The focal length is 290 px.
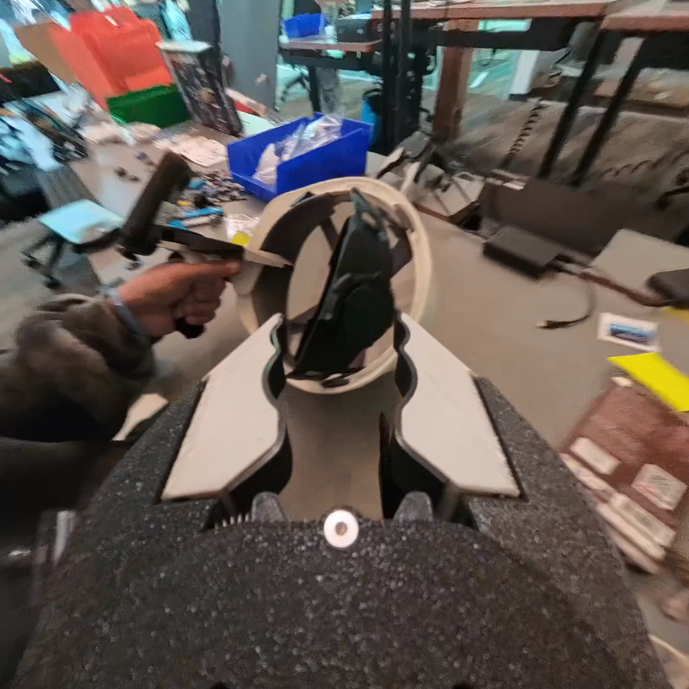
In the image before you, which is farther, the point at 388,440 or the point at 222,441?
the point at 388,440

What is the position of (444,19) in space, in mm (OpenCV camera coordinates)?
(531, -1719, 1531)

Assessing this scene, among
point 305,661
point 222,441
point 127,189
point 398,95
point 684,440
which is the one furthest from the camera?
point 127,189

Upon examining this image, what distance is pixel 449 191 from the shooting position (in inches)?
25.90

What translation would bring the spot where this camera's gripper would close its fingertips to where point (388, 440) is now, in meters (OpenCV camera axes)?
(0.049, 0.121, 0.167)

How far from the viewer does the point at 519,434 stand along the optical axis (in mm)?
73

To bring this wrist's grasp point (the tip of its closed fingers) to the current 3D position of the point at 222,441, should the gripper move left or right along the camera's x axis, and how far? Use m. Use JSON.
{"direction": "left", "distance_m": 0.029}

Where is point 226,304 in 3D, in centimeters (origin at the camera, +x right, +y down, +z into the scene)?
(-19.9, -6.8, 48.7)

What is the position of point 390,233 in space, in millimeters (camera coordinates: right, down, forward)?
(46, -110, 287)

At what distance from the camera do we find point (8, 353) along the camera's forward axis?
289mm

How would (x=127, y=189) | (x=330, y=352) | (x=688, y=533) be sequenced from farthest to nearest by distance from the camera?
1. (x=127, y=189)
2. (x=688, y=533)
3. (x=330, y=352)

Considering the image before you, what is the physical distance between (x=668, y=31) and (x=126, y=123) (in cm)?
198.4

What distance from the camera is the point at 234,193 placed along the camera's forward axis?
73.5cm

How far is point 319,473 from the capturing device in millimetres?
308

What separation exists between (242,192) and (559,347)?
76.4 centimetres

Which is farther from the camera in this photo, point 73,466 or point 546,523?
point 73,466

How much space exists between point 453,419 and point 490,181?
0.679 m

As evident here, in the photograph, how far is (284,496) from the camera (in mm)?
296

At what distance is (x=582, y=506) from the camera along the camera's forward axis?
0.059m

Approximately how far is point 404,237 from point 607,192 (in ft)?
8.028

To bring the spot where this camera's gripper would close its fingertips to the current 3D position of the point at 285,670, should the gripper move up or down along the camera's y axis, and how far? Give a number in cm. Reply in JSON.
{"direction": "down", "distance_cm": 5.7}

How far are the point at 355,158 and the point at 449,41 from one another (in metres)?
1.448

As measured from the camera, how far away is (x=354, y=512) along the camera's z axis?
282 millimetres

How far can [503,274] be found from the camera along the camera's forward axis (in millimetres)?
475

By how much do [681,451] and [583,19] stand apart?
178.5 centimetres

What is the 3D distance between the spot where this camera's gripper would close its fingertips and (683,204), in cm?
264.9

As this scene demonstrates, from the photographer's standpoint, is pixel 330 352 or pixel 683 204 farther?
pixel 683 204
